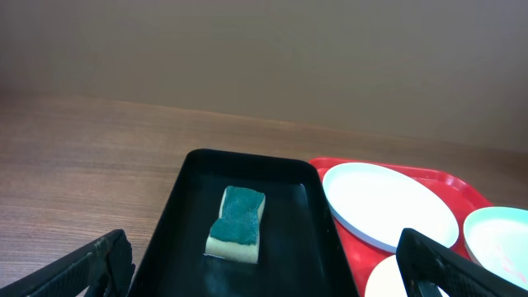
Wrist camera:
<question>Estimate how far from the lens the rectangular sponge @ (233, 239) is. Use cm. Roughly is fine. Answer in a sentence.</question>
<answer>From the look of it, the rectangular sponge @ (233, 239) is 27 cm from the camera.</answer>
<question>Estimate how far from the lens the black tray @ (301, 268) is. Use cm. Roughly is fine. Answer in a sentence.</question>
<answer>From the look of it, the black tray @ (301, 268) is 29 cm from the camera.</answer>
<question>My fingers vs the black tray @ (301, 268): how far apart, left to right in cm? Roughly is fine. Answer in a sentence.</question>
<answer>Seen from the wrist camera, the black tray @ (301, 268) is offset from the fingertips by 4 cm right.</answer>
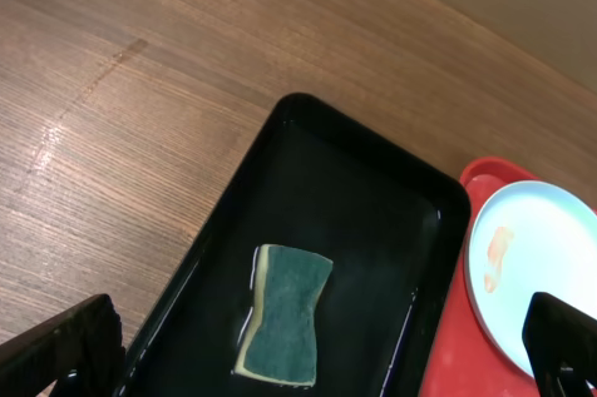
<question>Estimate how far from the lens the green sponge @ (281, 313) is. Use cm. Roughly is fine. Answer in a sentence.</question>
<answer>From the look of it, the green sponge @ (281, 313) is 28 cm from the camera.</answer>
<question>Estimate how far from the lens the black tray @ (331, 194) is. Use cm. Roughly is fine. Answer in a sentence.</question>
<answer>From the look of it, the black tray @ (331, 194) is 35 cm from the camera.</answer>
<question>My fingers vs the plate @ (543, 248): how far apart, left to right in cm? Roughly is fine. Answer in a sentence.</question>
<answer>Seen from the wrist camera, the plate @ (543, 248) is offset from the fingertips by 22 cm right.</answer>
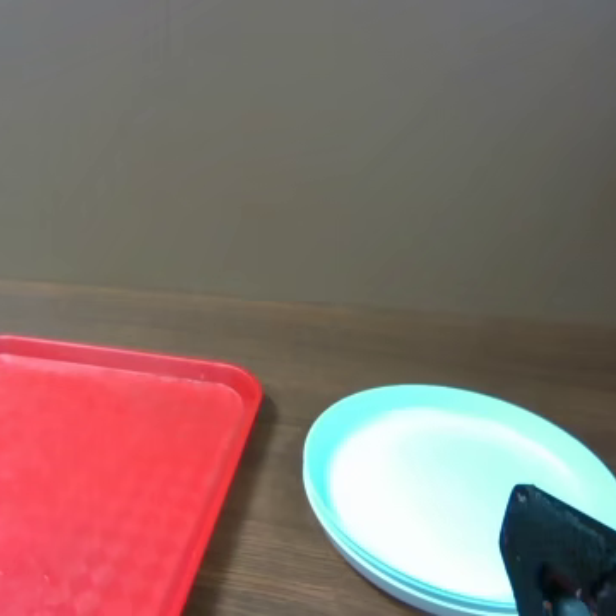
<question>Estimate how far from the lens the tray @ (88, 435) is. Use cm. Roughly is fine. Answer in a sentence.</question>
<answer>From the look of it, the tray @ (88, 435) is 41 cm from the camera.</answer>
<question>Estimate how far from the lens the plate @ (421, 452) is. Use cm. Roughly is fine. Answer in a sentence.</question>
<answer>From the look of it, the plate @ (421, 452) is 38 cm from the camera.</answer>
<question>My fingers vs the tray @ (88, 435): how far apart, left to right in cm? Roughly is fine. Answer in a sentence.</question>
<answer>Seen from the wrist camera, the tray @ (88, 435) is offset from the fingertips by 11 cm left.</answer>
